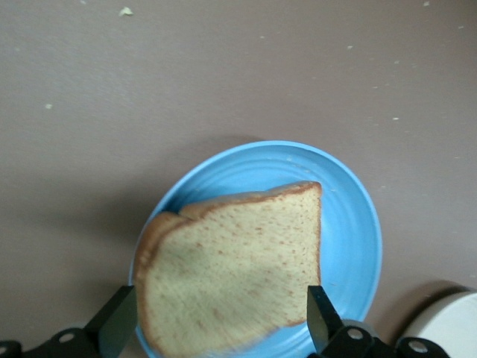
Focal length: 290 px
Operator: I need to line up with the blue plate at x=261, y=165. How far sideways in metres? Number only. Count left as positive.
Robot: -0.025
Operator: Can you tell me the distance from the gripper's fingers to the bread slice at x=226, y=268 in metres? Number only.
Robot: 0.023
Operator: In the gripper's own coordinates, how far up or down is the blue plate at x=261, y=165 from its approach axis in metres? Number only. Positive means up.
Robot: 0.070
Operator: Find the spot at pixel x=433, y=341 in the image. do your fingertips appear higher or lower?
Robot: higher
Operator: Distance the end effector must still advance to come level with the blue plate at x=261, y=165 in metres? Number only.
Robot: 0.053
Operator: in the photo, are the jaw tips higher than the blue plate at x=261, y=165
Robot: no
